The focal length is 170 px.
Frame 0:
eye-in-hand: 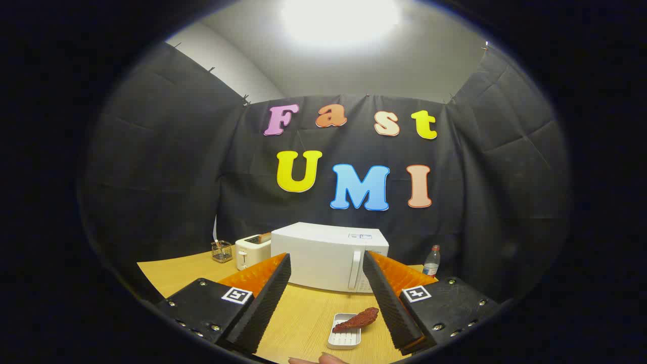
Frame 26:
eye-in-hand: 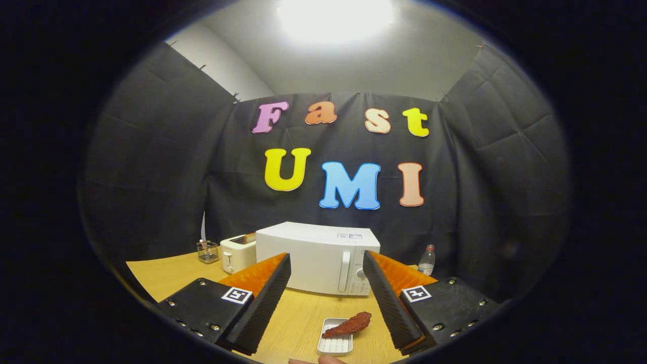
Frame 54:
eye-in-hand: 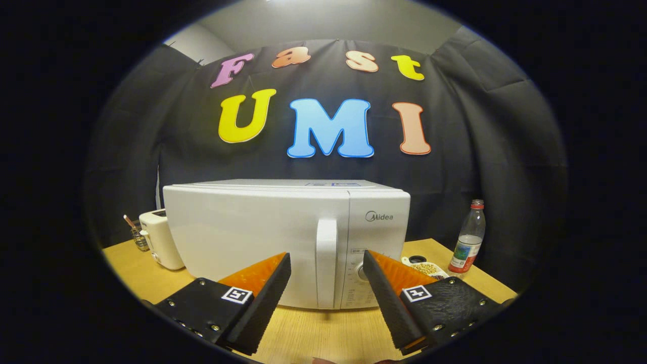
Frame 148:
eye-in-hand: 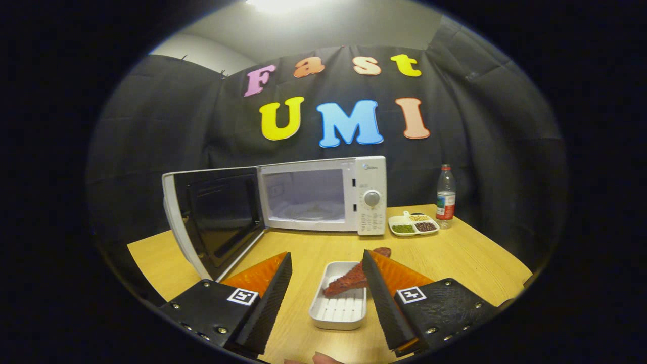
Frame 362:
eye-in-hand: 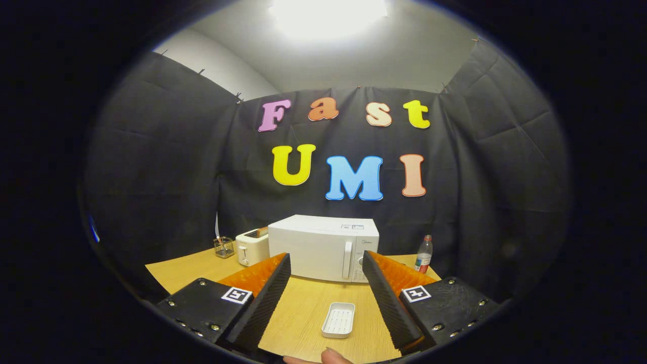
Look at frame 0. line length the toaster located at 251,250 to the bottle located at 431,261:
66 centimetres
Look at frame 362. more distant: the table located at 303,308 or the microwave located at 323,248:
the microwave
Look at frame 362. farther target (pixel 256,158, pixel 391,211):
pixel 256,158
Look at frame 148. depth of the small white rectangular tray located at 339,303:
19 centimetres
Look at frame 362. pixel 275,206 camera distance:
105 centimetres
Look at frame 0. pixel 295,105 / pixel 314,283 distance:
137 centimetres
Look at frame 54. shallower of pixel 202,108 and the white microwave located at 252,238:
the white microwave located at 252,238
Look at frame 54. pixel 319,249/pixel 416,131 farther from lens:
pixel 416,131
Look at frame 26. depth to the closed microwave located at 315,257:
45 centimetres
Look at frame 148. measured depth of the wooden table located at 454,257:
25 centimetres
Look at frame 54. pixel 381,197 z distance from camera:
17 centimetres
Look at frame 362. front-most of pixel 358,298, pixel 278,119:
pixel 358,298
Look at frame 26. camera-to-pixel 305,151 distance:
102 centimetres
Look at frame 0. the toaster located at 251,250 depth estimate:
53 centimetres
